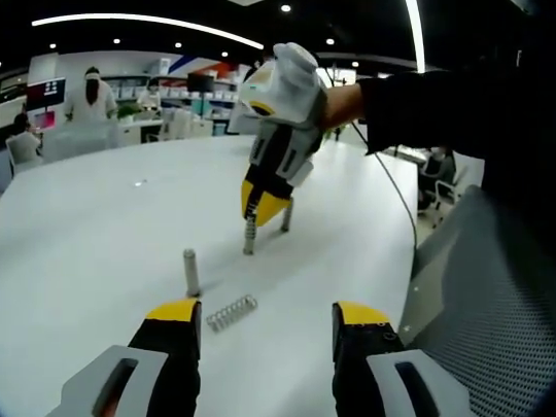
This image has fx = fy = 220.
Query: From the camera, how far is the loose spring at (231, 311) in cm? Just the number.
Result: 20
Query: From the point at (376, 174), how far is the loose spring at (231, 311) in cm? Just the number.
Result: 89
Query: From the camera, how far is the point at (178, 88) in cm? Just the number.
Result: 371
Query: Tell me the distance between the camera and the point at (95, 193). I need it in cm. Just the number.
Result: 38
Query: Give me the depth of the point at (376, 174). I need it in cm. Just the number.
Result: 90
